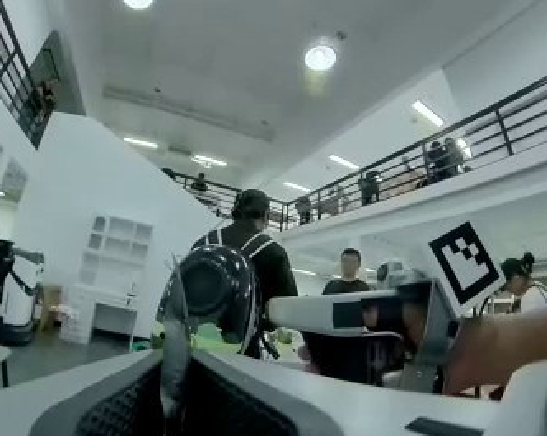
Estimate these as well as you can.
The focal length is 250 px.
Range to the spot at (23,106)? 250 cm.
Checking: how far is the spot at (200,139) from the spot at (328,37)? 521 cm.
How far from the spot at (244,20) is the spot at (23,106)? 441 cm.
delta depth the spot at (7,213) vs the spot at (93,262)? 71 cm.
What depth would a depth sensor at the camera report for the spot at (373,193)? 521 cm.
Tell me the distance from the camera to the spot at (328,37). 465 cm.
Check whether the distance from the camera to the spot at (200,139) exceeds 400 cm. Yes.
